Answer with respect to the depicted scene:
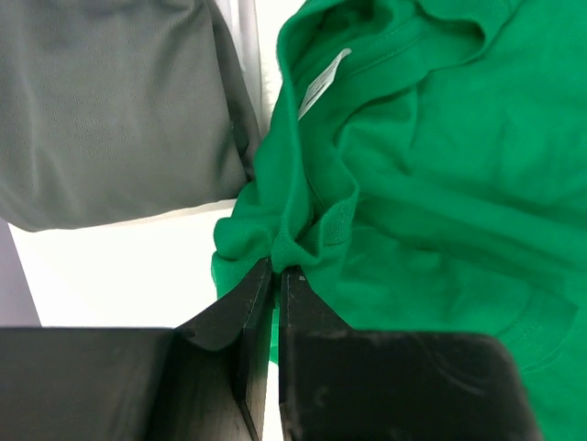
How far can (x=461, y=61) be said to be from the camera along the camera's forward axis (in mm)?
189

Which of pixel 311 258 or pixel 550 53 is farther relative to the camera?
pixel 550 53

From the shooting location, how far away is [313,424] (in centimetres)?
2.9

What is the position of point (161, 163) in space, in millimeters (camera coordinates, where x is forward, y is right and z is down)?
(172, -61, -30)

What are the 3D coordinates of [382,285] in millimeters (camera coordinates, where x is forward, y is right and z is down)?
(214, 55, 35)

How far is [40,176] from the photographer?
0.614ft

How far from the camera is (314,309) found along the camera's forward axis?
0.301 ft

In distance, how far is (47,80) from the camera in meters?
0.170

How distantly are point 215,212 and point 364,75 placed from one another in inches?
4.87

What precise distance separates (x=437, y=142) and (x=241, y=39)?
12.6 centimetres

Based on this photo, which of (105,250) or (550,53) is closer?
(550,53)

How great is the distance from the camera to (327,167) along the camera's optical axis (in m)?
0.211

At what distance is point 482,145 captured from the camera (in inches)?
7.81

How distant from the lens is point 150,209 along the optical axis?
0.645 ft

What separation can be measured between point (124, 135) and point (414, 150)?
6.06 inches

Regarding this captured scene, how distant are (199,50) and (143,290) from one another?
6.86 inches

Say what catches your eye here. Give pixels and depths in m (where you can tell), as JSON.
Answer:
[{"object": "white neck label", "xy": [321, 83], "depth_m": 0.192}, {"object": "dark grey cloth", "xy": [110, 109], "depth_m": 0.165}, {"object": "collar", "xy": [293, 240]}]

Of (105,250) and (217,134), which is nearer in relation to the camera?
(217,134)
